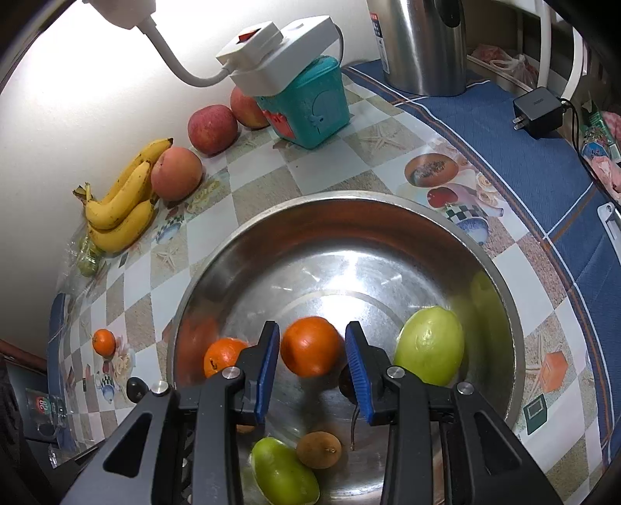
Where along the depth axis is the spot at (183, 187), counting from the camera? I need it in mm. Format: JSON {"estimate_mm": 255}
Nearer to camera: the spot at (148, 213), or the spot at (499, 276)? Format: JSON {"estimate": "spot at (499, 276)"}
From the viewpoint of this shot, is the spot at (310, 402) under 300 millimeters away? Format: JSON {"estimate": true}
What is the distance between the camera and the spot at (327, 213)? I need it in mm. Format: JSON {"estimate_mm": 164}
Checking: how far is the spot at (305, 100) from my camera right now? I need it in mm. Format: JSON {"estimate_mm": 178}
Compute the depth of the spot at (318, 279) in camera coordinates. I need it in mm. Format: JSON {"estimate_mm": 173}
In the actual world, the spot at (183, 187) is how far from the spot at (499, 276)? I need it in mm. Format: JSON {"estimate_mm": 322}
How long would a straight line from the spot at (310, 402) to the spot at (318, 279) be? I need it in mm. Format: JSON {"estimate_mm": 88}
